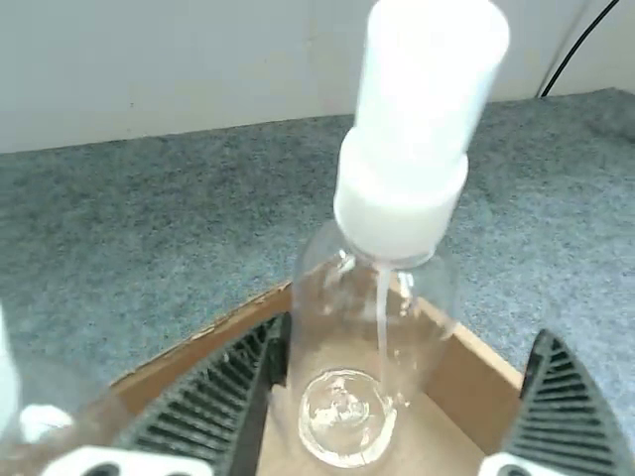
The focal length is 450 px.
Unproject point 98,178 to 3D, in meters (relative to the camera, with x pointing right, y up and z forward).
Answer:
(-0.132, 0.035, 0.258)

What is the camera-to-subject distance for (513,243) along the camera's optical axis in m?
0.25

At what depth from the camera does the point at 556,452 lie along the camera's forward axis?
0.255ft

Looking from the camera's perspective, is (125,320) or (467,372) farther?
(125,320)

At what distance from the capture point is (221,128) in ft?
1.00

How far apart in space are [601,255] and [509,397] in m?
0.14

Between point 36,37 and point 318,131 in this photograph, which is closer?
point 36,37

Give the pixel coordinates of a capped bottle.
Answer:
(392,287)

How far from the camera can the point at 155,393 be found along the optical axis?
14.2cm

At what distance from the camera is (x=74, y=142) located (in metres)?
0.28

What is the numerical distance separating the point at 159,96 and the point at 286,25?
8.9 cm

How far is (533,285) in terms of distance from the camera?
0.23 meters

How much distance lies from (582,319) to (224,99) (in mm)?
242

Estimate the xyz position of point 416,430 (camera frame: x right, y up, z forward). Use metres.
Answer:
(0.033, -0.073, 0.171)

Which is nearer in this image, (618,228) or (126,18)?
(126,18)

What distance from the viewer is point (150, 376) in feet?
0.45

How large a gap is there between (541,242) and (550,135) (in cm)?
12.0

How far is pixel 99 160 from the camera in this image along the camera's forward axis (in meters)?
0.27
